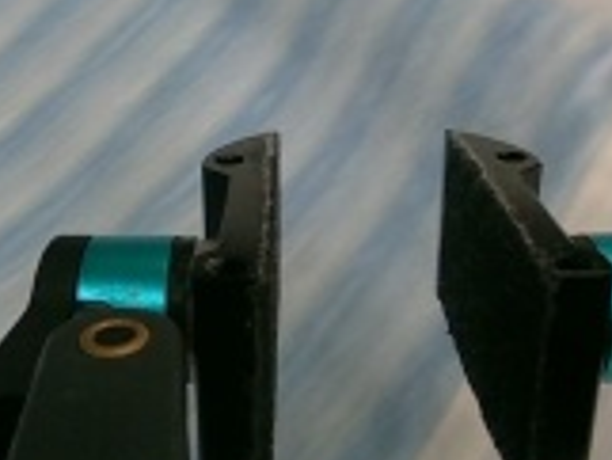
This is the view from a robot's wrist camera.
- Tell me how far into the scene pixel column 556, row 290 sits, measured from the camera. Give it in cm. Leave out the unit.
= 7.3
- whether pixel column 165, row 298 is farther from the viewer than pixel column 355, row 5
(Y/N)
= N.
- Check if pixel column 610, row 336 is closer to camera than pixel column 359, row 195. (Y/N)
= Y.
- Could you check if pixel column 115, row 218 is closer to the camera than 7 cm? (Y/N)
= N.
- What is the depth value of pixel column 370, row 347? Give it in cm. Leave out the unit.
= 14.4
